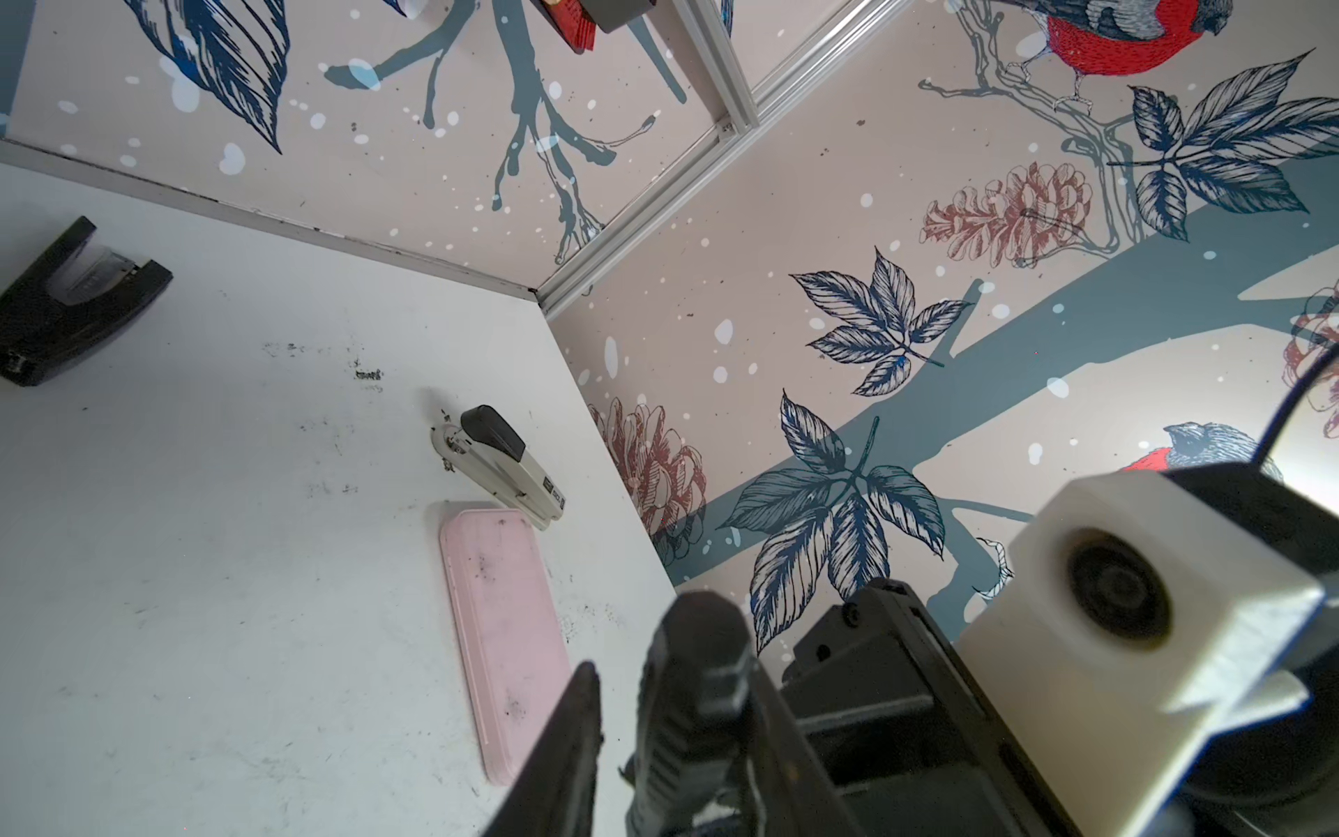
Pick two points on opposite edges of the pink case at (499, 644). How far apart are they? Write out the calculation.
Real size ≈ 8.8 cm
Opposite edges: (462, 652), (561, 633)
Size in pixels = √((561 − 462)² + (652 − 633)²) = 101 px
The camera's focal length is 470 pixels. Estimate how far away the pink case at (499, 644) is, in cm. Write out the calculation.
Distance from the camera = focal length × real size / size in pixels = 470 × 8.8 / 101 = 41.0 cm
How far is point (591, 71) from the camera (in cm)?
52.2
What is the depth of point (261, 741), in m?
0.27
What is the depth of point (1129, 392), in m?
0.52
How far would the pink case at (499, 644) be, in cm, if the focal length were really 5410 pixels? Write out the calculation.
Distance from the camera = focal length × real size / size in pixels = 5410 × 8.8 / 101 = 471.4 cm
